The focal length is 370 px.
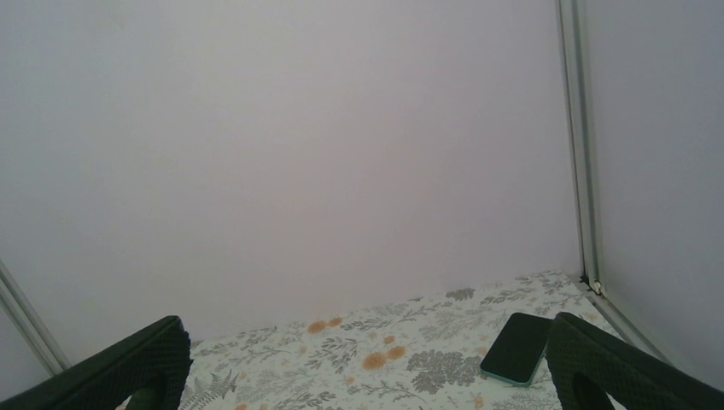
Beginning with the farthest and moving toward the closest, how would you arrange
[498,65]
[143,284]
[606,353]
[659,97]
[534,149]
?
[143,284] > [534,149] > [498,65] > [659,97] > [606,353]

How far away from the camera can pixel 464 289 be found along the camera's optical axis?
742 millimetres

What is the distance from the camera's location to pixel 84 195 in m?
0.716

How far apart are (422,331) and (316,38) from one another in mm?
533

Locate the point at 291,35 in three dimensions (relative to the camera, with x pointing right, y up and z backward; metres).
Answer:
(-0.117, 0.281, -0.594)

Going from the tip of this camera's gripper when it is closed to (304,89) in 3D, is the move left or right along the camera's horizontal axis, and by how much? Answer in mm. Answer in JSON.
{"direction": "left", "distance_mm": 103}

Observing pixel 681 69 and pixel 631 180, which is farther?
pixel 631 180

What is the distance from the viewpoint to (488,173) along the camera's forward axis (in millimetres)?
656

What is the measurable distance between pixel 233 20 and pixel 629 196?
66.8 centimetres

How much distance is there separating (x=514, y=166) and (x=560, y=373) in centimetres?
61.2

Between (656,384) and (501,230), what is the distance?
667 mm

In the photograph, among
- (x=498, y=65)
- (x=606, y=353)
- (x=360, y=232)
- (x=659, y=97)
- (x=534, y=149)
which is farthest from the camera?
(x=360, y=232)

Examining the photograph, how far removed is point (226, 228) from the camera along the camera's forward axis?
0.725 meters

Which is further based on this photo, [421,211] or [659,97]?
[421,211]

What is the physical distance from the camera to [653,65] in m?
0.423

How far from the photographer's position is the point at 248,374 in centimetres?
67.5

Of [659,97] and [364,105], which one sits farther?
[364,105]

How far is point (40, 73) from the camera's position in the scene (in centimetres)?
63.8

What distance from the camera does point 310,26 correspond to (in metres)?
0.588

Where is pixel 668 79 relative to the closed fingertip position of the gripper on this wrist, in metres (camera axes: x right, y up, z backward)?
(0.339, 0.177, -0.309)

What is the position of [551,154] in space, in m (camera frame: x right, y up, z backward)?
(0.329, 0.095, -0.637)

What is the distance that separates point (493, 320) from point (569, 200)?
261 millimetres

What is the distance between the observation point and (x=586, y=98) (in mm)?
583

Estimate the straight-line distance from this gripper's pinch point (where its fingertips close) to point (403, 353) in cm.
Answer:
56.8

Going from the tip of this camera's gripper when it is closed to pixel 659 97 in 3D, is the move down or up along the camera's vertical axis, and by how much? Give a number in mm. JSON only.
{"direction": "up", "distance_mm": 163}

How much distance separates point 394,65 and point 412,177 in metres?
0.194

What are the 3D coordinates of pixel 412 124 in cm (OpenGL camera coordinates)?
(8.5, 14.5, -63.2)
